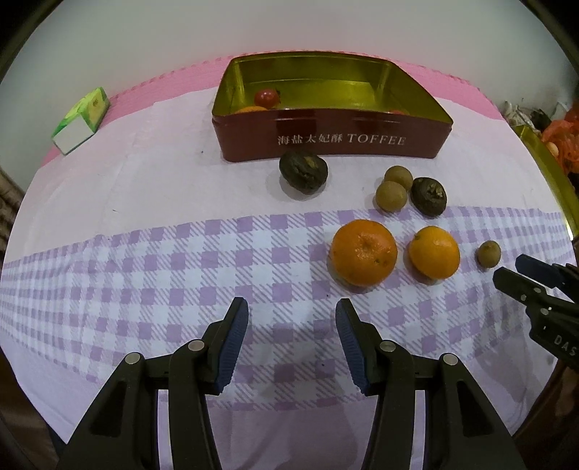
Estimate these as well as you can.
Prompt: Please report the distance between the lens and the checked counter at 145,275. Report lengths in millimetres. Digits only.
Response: 147

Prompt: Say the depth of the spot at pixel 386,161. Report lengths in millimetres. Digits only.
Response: 192

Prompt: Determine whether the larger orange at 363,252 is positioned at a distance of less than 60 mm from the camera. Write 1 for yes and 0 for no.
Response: 0

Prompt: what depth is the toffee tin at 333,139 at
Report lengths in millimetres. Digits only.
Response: 176

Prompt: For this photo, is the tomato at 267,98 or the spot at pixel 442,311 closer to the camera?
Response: spot at pixel 442,311

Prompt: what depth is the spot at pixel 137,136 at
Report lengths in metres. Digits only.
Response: 0.225

